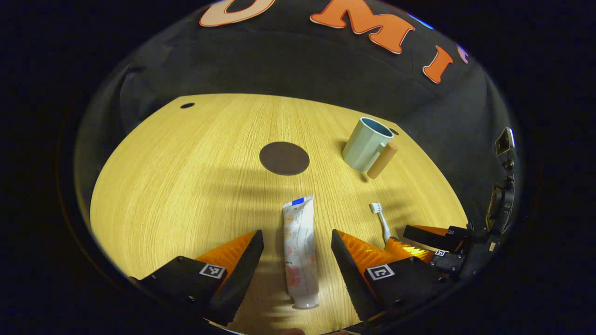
how far between the surface at (328, 61) and the dark round coaster near (283, 158)
Roughly is fine.
approximately 46 centimetres
Which one's nearer, the wooden desktop near (186, 177) or the cup near (367, 144)?
the wooden desktop
What distance separates the wooden desktop near (186, 177) from the cup near (367, 144)? Roughly is fine.
approximately 32 centimetres
Tell me the distance from the camera to the dark round coaster near (283, 158). Roughly is fine.
approximately 27 centimetres
